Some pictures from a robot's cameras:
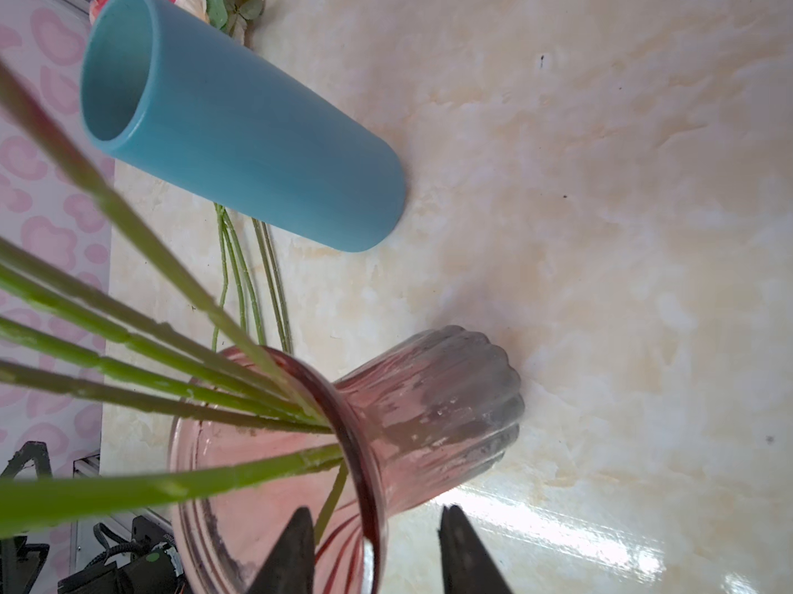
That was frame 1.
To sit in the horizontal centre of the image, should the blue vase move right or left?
Right
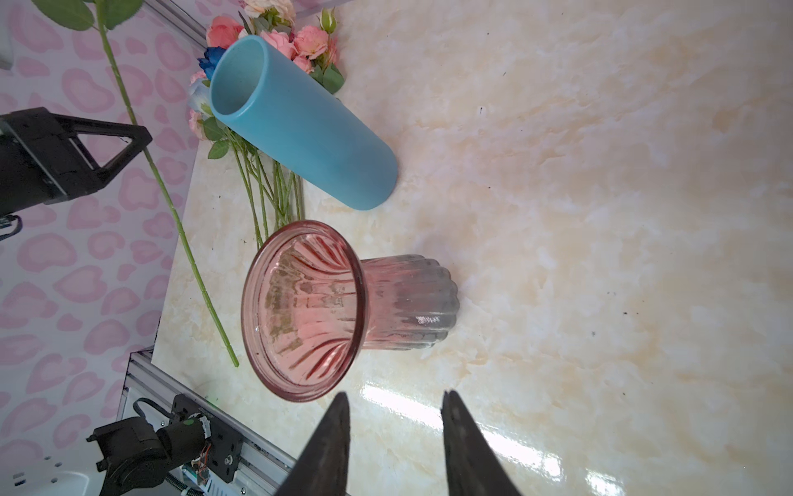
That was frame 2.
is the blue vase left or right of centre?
Left
